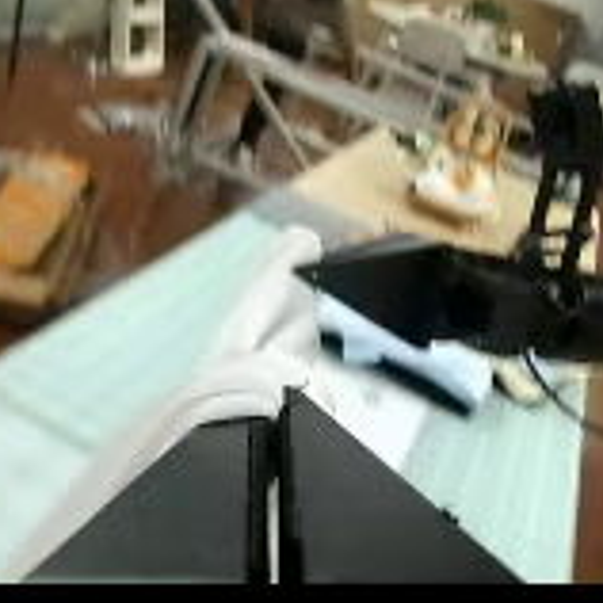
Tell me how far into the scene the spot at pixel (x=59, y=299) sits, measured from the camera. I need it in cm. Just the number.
276.6
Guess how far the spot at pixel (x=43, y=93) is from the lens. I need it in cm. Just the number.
436.1
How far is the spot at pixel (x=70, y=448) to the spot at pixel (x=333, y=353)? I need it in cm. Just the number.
56.3
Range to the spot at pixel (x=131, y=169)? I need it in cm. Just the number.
390.4
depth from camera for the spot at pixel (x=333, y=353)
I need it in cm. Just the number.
150.3
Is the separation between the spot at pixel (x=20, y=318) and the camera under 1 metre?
no
